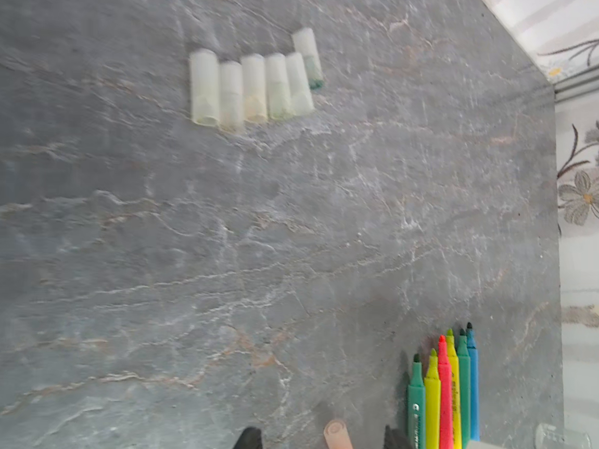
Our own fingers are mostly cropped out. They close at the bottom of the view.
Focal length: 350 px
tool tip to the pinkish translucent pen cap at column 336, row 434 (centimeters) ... 15.9
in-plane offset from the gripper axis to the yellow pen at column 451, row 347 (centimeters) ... 13.0 right, 15.7 down
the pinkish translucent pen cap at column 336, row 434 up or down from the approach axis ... down
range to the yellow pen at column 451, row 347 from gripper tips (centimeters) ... 29.2
